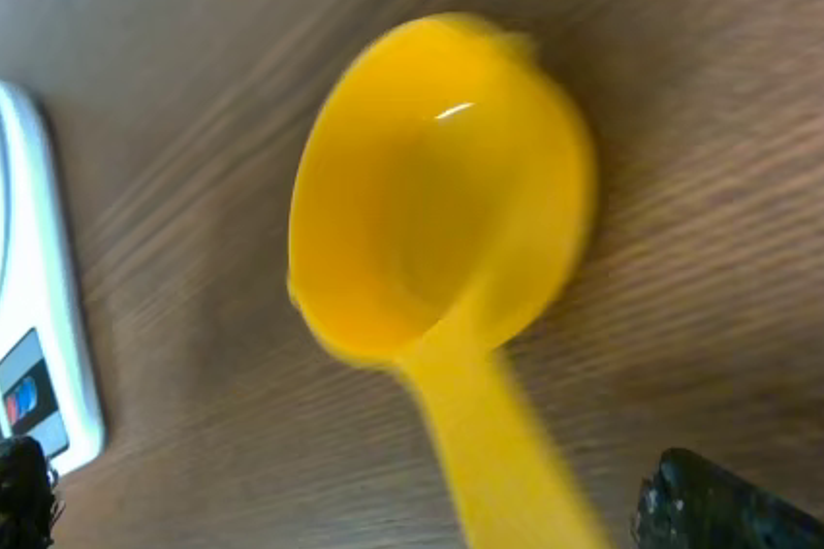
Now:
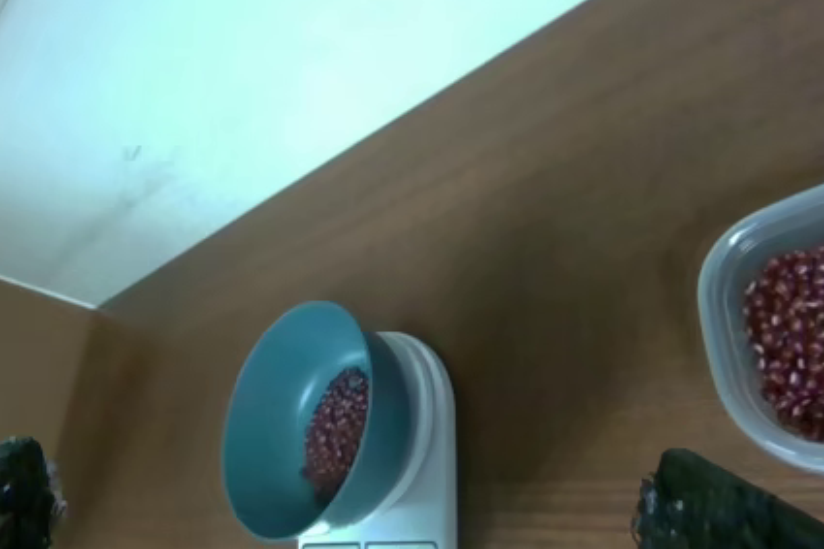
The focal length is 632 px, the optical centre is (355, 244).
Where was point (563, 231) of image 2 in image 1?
out of view
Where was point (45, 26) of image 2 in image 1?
out of view
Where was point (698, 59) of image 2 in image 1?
out of view
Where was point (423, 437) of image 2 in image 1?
out of view
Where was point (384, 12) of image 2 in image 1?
out of view
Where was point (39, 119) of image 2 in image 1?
out of view
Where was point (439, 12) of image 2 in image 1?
out of view
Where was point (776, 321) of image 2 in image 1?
out of view
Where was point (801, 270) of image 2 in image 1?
out of view
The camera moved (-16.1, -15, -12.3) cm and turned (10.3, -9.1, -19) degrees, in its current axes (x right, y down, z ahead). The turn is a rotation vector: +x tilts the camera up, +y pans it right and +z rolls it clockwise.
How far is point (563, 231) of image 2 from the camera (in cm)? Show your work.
Match in image 1: out of view, so can't triangulate
Estimated depth ≈ 46.1 cm
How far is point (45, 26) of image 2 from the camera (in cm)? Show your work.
Match in image 1: out of view, so can't triangulate
Estimated depth ≈ 61.2 cm
